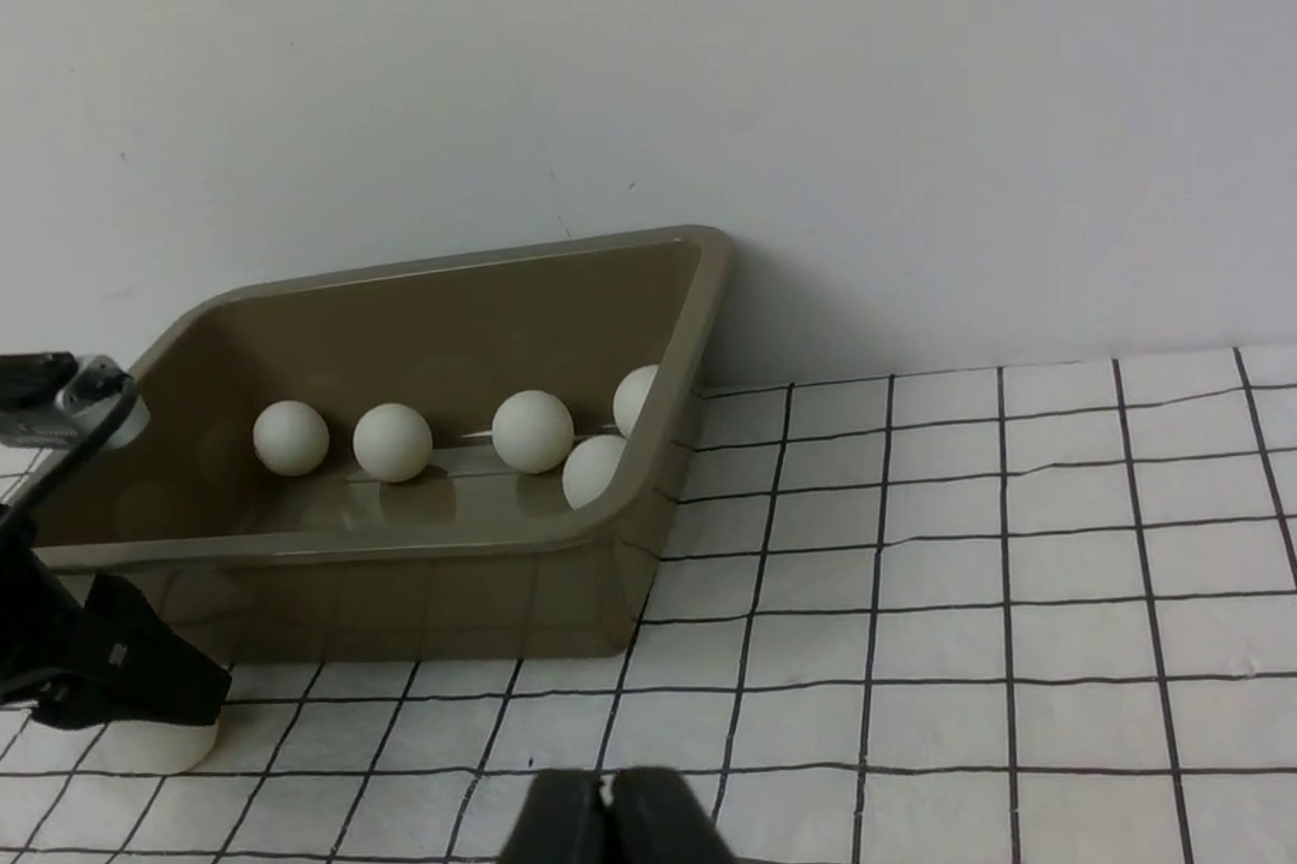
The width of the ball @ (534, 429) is 1.5 inches.
